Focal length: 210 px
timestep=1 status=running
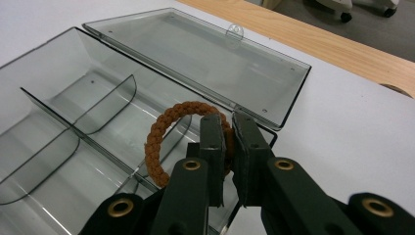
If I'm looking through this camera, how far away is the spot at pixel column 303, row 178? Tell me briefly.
63 millimeters.
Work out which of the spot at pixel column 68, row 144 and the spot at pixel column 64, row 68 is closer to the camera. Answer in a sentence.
The spot at pixel column 68, row 144 is in front.
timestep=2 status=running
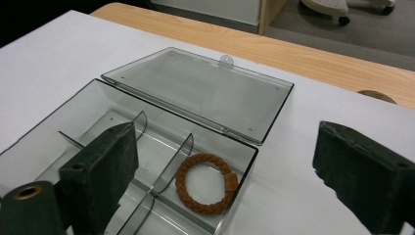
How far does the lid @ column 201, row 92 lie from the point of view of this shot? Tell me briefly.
254 millimeters or so.
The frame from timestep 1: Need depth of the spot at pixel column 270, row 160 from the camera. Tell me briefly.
Around 73 millimeters.
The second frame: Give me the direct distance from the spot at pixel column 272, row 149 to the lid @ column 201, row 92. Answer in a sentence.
I get 105 millimeters.
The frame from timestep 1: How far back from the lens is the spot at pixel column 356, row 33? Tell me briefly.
Roughly 1348 millimeters.
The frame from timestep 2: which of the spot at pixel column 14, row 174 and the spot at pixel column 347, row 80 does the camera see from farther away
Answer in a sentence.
That would be the spot at pixel column 347, row 80.
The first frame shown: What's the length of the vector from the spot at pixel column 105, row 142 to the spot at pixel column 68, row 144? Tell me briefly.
Somewhere around 24 millimeters.
